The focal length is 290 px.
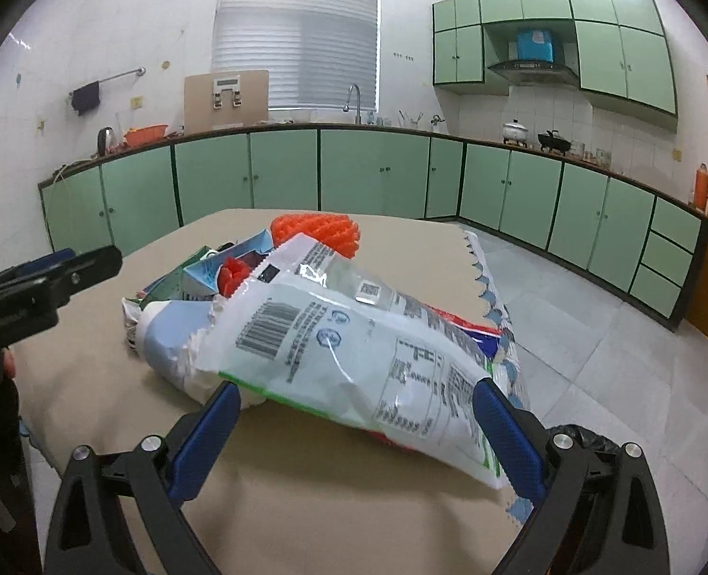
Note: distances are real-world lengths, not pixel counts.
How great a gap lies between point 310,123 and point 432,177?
3.605 feet

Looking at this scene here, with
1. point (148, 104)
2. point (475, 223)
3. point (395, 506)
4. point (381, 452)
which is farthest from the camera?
point (475, 223)

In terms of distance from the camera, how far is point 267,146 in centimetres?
148.3

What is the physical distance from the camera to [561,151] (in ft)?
5.332

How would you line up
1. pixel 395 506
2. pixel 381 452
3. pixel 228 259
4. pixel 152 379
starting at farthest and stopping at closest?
pixel 228 259 > pixel 152 379 > pixel 381 452 > pixel 395 506

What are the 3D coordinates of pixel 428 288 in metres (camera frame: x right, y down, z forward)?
(0.077, 0.001, 0.295)

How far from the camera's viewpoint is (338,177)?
178.2cm

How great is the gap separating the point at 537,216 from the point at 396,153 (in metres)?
1.144

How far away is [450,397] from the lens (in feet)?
0.415

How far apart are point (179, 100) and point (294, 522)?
88.35 inches

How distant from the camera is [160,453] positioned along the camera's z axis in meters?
0.058

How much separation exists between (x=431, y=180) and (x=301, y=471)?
7.728 feet

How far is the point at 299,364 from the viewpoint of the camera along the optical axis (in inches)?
4.73

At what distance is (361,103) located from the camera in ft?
7.004

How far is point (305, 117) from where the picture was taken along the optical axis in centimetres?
156.4

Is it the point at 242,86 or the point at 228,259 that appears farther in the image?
the point at 242,86

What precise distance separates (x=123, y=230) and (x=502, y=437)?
1796 millimetres

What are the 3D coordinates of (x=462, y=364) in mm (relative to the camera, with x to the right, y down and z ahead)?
(59, 42, 146)

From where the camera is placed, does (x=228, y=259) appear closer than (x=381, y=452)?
No

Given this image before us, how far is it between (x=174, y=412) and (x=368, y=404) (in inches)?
5.31

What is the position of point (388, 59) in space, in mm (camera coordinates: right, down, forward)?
(306, -2085, 2035)

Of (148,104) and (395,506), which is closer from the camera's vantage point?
(395,506)

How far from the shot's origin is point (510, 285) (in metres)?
1.427
